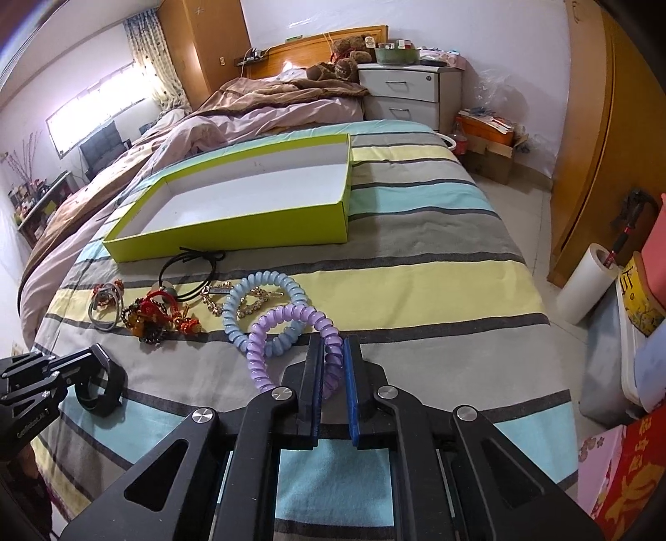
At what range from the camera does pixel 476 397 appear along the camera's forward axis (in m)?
0.10

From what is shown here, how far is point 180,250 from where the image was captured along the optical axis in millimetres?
202

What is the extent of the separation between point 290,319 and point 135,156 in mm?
1539

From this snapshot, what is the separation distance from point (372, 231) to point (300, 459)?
6.08 inches

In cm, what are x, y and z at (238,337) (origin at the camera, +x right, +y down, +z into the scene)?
(-5.3, 3.4, 13.8)

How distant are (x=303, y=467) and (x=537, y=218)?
1.33 metres

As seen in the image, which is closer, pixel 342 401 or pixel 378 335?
pixel 342 401

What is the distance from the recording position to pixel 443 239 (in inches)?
6.68

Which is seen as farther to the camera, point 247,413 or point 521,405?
point 521,405

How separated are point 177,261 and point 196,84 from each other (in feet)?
8.54

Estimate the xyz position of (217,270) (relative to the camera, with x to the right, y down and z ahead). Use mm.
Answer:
(-89, -7, 188)

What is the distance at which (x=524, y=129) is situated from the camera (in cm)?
90.1

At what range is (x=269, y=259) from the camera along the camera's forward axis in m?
0.19

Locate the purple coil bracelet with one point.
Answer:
[291, 345]

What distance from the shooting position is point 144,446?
10.0 cm

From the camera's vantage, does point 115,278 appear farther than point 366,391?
Yes

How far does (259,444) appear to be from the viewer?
0.165 ft

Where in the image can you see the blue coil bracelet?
[266, 312]

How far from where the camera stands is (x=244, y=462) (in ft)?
0.14
